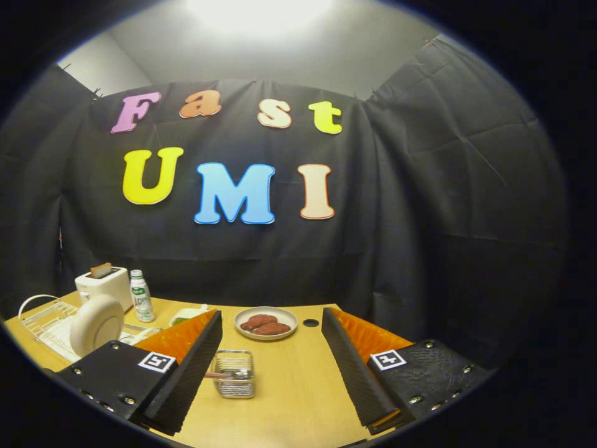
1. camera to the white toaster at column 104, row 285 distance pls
Depth: 35.2 cm.
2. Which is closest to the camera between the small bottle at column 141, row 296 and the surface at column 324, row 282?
Closer: the small bottle at column 141, row 296
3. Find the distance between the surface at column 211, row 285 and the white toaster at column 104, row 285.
roughly 47.5 cm
